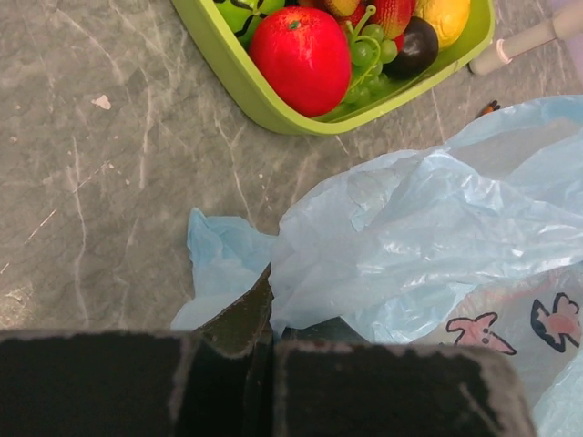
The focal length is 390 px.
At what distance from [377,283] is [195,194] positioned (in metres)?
0.255

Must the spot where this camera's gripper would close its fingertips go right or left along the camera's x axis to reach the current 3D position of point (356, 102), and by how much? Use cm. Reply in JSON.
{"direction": "right", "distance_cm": 6.3}

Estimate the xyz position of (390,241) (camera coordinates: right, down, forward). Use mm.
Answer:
(24, 6, 94)

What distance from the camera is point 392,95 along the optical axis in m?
0.391

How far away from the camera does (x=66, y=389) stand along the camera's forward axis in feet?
0.104

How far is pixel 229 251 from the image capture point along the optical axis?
0.320 meters

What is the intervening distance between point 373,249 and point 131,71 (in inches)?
11.33

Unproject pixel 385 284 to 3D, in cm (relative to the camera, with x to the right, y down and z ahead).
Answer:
(2.2, 1.5, 8.9)

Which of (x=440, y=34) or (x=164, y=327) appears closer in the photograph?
(x=164, y=327)

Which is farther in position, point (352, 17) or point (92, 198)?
point (352, 17)

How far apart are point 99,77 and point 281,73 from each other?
0.139m

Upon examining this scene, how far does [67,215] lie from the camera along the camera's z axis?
27.6 cm

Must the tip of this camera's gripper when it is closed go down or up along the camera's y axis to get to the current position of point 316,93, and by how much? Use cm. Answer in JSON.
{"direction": "up", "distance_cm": 10.9}

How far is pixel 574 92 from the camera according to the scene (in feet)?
2.312

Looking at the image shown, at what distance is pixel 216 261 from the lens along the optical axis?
0.312m

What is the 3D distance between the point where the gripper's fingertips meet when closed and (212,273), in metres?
0.173

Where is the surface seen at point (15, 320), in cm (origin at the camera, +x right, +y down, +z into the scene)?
(-17.5, 6.5, 25.3)

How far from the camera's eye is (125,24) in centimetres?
31.3

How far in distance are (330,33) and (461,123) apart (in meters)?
0.311

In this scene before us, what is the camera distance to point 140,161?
30.5 centimetres

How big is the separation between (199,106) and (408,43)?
8.81 inches

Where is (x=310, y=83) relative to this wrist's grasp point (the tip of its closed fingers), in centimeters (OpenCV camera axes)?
(1.4, -11.4, 12.8)

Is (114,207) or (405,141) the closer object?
(114,207)

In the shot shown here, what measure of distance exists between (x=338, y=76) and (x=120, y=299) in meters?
0.225

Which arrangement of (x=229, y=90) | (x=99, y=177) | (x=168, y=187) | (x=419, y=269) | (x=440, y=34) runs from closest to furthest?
(x=419, y=269) → (x=99, y=177) → (x=168, y=187) → (x=229, y=90) → (x=440, y=34)

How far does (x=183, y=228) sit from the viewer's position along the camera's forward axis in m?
0.314

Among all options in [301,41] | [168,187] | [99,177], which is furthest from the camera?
[168,187]
